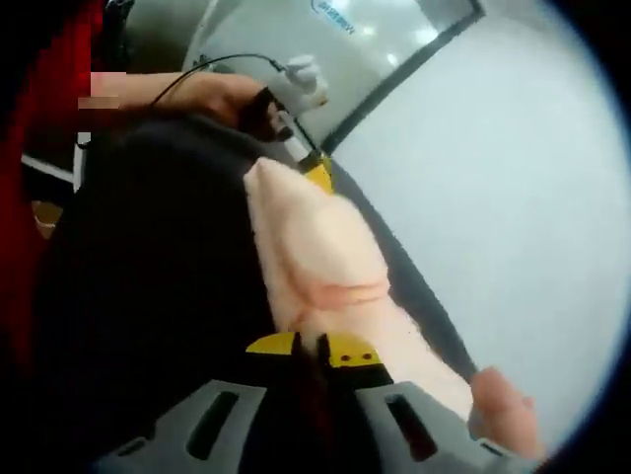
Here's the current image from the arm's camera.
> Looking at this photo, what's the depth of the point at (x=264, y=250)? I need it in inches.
Depth: 6 inches.
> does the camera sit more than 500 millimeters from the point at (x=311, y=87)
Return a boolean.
False
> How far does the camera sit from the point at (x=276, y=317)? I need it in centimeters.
I'd estimate 13 centimeters.
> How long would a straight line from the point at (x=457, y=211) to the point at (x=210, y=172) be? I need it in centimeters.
About 62 centimeters.
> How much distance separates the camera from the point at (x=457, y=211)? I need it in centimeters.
Around 50 centimeters.
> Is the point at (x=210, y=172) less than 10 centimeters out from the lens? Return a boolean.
False
